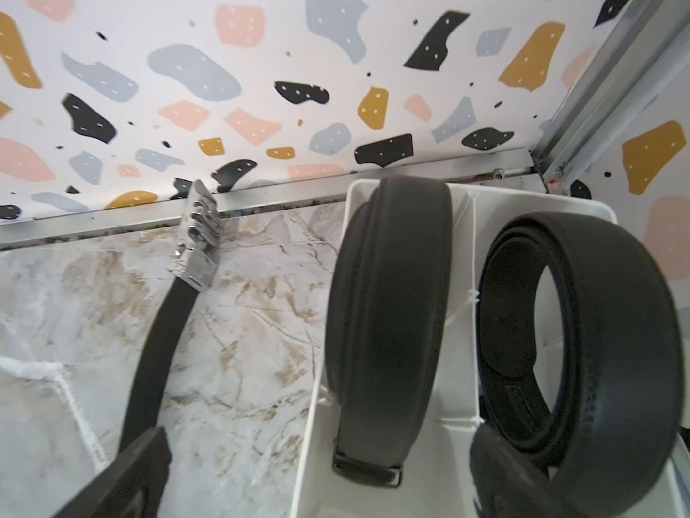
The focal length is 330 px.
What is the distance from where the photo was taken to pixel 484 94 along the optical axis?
0.911ft

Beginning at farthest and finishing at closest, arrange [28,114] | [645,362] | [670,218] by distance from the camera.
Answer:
[670,218] → [28,114] → [645,362]

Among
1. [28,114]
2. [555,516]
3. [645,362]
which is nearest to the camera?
[555,516]

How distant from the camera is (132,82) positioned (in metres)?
0.221

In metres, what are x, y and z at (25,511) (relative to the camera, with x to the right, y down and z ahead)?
(-0.221, 0.162, 0.206)

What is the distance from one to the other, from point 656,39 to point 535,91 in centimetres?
7.1

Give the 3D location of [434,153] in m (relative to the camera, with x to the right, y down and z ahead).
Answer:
(0.086, -0.096, 0.326)

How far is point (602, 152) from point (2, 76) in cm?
47.4

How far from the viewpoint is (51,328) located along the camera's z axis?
25.6 centimetres

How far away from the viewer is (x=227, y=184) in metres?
0.321

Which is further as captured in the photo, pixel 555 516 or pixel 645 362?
pixel 645 362

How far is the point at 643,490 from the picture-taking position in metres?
0.134

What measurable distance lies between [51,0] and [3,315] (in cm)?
24.2

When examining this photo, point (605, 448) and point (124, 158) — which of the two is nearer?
point (605, 448)

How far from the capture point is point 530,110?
301mm

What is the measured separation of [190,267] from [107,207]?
170 millimetres

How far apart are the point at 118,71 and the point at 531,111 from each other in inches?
13.10

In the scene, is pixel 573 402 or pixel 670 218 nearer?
pixel 573 402

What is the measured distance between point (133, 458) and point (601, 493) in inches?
6.60

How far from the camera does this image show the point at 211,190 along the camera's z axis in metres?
0.324

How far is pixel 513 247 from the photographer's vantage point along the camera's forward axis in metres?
0.200

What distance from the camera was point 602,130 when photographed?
0.294 metres

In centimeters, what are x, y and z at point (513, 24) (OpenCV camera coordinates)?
(11.3, -14.9, 23.1)
